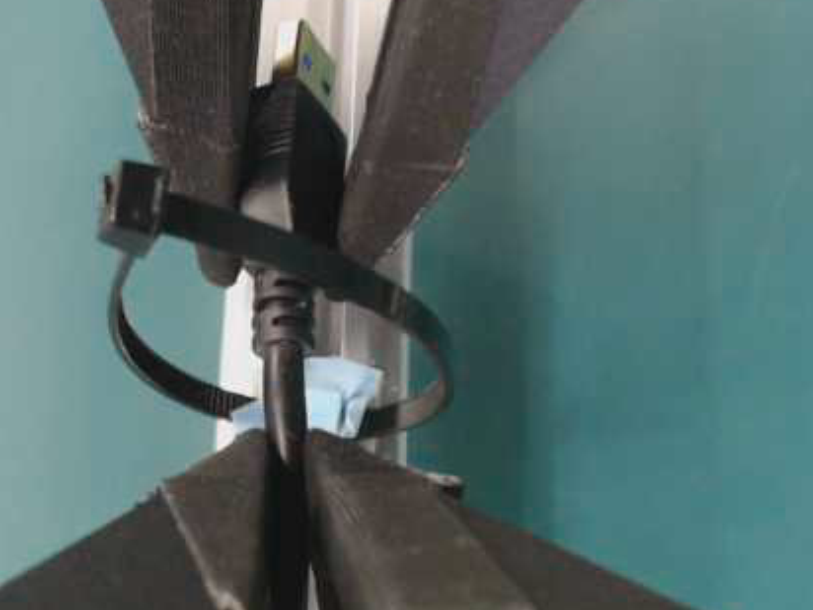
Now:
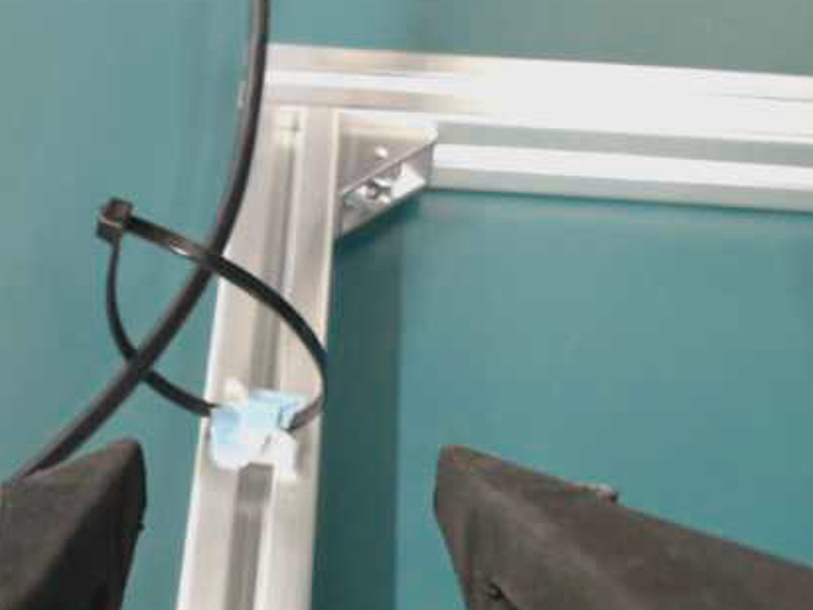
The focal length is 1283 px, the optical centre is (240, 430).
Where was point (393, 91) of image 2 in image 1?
out of view
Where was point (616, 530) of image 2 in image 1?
on the gripper
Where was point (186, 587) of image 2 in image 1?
out of view
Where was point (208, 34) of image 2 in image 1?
out of view
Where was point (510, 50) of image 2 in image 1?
out of view
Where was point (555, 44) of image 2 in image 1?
out of view
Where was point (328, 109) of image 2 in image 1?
out of view
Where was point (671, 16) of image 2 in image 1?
out of view
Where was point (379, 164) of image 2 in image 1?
out of view
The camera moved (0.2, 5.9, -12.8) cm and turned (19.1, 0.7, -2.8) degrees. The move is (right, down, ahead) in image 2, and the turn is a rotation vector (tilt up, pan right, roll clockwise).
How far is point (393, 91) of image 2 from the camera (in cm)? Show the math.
Match in image 1: out of view, so can't triangulate
Depth ≈ 40.0 cm
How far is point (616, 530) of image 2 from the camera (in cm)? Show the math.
Match in image 1: it moves with the camera, so can't triangulate
Depth ≈ 10.4 cm
